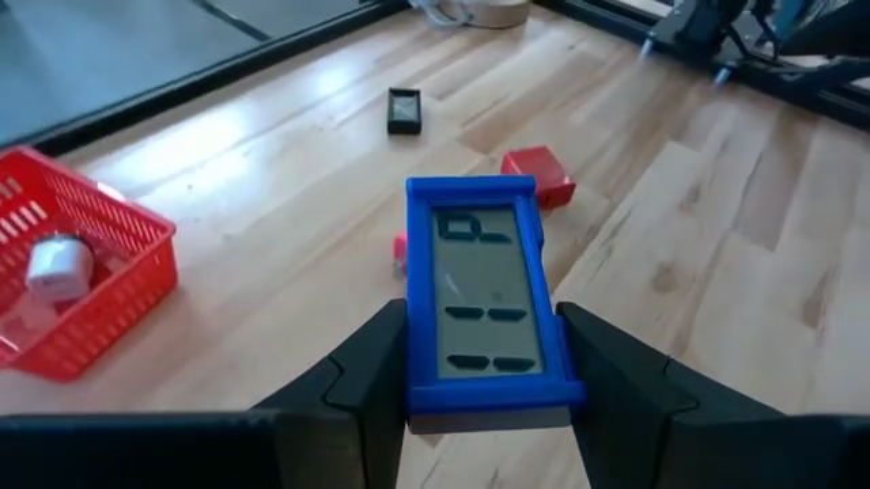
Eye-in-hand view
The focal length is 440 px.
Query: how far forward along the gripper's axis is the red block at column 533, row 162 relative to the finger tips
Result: About 30.4 cm along the axis.
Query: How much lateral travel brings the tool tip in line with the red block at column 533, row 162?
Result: Approximately 7.5 cm right.
